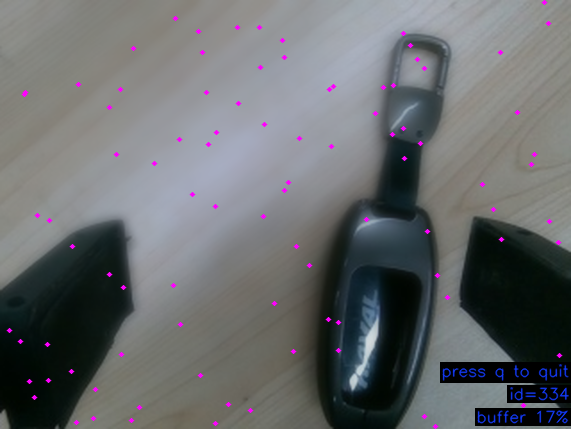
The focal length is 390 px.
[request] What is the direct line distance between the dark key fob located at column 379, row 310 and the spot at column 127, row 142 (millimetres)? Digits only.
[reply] 120
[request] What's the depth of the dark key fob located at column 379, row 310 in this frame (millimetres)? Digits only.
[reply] 141
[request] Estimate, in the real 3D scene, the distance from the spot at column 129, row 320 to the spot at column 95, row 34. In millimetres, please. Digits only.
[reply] 122
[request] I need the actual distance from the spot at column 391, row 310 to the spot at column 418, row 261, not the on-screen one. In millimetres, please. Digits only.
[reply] 20
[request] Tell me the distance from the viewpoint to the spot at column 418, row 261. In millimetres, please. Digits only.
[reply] 141
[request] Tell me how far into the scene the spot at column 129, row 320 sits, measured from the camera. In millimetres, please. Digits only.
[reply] 159
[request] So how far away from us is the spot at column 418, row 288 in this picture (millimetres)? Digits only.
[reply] 141
